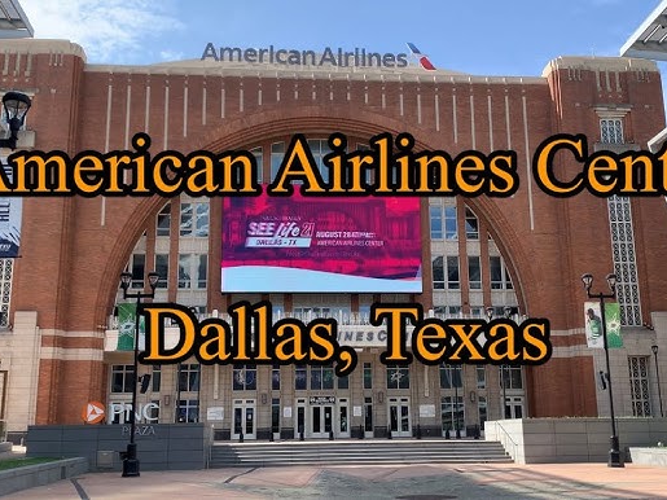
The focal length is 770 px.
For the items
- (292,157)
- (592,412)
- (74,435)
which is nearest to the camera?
(292,157)

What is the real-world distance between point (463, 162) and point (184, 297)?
142 feet

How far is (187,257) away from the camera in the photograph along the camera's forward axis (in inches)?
1992

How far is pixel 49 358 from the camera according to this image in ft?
148

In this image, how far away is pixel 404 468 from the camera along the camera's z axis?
30754 mm

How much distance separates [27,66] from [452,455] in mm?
35867

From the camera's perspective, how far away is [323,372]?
4985 cm

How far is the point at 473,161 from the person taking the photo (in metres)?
8.52

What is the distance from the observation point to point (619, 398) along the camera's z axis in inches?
1870

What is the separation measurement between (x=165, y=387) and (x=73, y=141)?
1678 cm

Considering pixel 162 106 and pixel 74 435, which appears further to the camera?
pixel 162 106

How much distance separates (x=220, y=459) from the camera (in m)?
34.4

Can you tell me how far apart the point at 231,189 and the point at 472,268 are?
44724mm

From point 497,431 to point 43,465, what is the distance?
21.8 meters

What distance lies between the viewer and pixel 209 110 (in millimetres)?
51223

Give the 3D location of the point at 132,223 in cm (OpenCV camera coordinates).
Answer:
(-1290, -171, 4924)

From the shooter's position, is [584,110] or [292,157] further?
[584,110]

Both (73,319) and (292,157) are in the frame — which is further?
(73,319)

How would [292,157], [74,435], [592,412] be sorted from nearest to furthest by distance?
[292,157] → [74,435] → [592,412]

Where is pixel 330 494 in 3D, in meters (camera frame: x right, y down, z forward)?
(-0.07, 6.40, 20.08)

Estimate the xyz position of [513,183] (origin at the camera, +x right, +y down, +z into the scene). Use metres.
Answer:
(1.97, -0.73, 8.37)

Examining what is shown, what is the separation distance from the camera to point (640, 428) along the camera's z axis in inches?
1270

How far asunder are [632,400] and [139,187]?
46.2 metres
